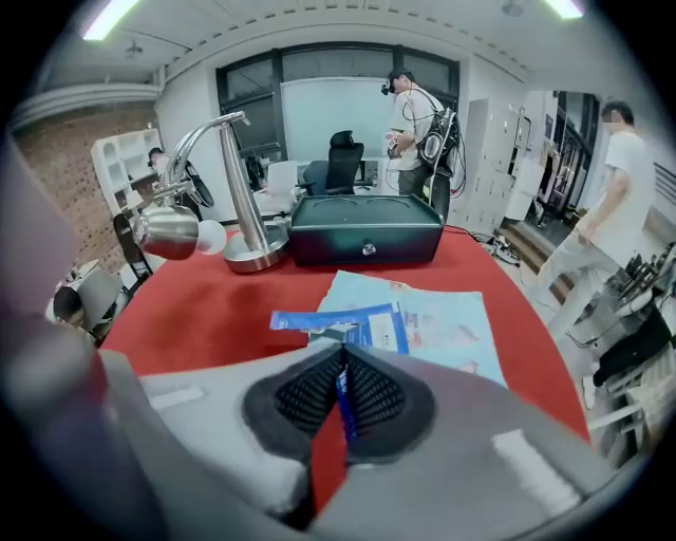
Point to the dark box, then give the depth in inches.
(364, 227), 8 in
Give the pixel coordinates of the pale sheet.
(444, 318)
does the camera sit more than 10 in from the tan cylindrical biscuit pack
I can't find the tan cylindrical biscuit pack in this picture.
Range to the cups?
No cups in view, so I can't say.
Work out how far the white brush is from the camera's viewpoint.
No white brush in view, so I can't say.
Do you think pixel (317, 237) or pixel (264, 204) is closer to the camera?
Closer: pixel (317, 237)
